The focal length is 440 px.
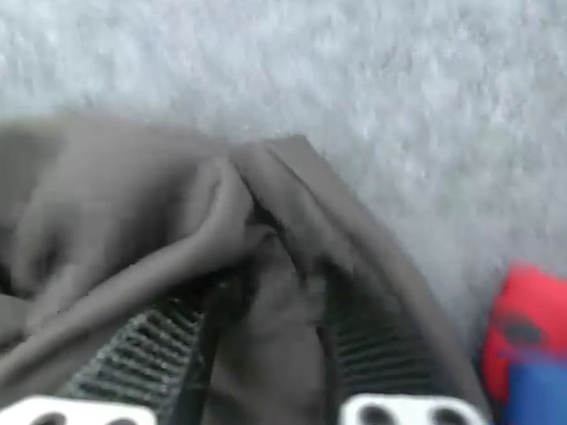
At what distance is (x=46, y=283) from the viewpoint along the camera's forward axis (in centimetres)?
11.9

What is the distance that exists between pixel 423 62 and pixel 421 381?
0.261ft

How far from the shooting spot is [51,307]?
0.119m

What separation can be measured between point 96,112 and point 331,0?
6.9cm

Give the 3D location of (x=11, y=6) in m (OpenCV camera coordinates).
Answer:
(-0.072, -0.055, 0.115)

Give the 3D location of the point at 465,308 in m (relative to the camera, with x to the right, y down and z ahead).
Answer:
(0.053, 0.028, 0.131)

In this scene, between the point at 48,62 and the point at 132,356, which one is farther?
the point at 48,62

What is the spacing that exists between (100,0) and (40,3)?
16 mm

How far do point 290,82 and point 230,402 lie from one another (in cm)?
9.1

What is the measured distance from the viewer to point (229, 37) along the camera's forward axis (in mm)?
117

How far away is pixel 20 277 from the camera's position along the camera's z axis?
12.0 centimetres

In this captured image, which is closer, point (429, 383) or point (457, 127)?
point (429, 383)

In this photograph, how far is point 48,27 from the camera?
0.116m

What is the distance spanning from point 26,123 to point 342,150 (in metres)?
0.082

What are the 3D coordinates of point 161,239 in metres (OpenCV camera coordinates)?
(-0.033, 0.007, 0.118)

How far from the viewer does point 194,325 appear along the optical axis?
0.101 metres

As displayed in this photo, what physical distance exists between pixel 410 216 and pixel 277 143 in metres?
0.043

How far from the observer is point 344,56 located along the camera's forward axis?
11.8 cm

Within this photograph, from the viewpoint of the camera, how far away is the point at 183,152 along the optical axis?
0.373ft

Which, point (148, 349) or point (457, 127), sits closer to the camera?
point (148, 349)

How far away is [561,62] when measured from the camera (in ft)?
0.390
